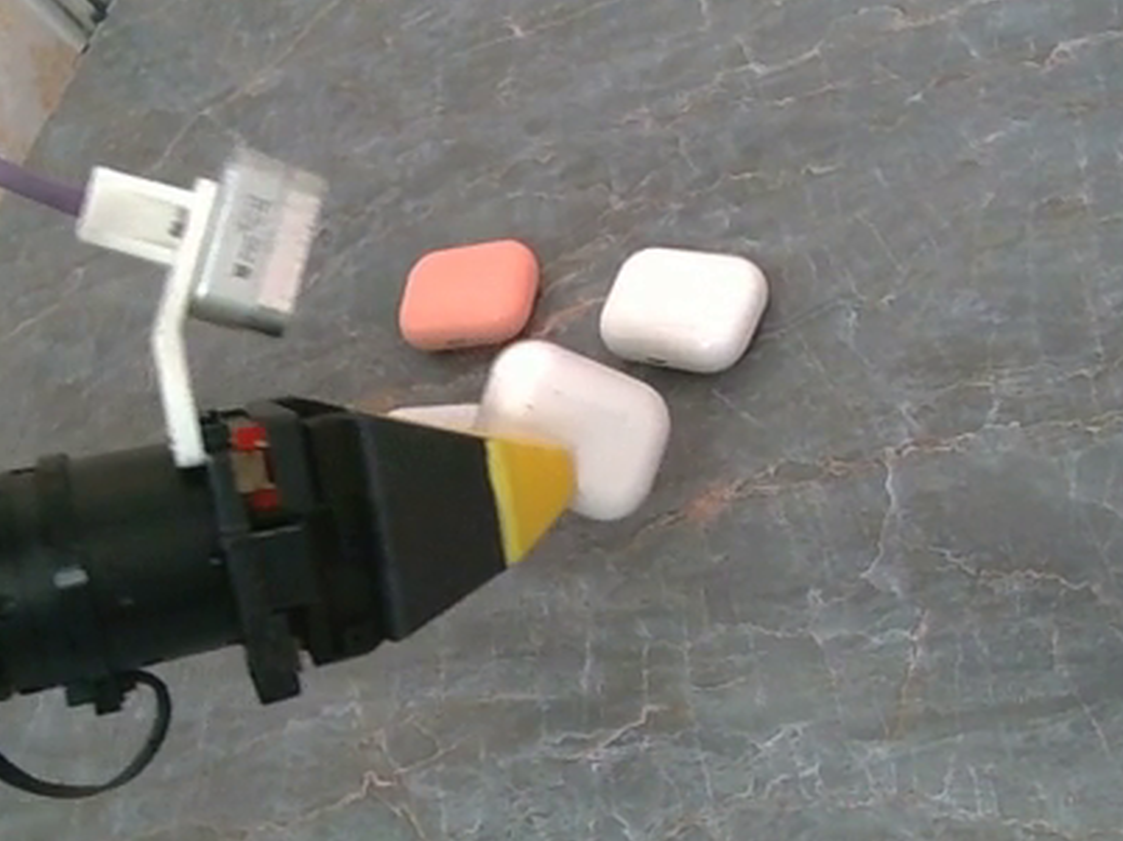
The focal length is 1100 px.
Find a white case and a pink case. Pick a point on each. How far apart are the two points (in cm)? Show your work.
White case: at (685, 308), depth ≈ 38.5 cm
Pink case: at (467, 297), depth ≈ 43.8 cm
Gap in the image plane ≈ 8.5 cm
Depth gap = 43.8 − 38.5 = 5.3 cm
Distance = √(gap in the image plane² + depth gap²) = √(8.5² + 5.3²) = 10.0 cm
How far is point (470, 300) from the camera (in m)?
0.44
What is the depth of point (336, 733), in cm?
39.6
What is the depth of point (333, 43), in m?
0.60
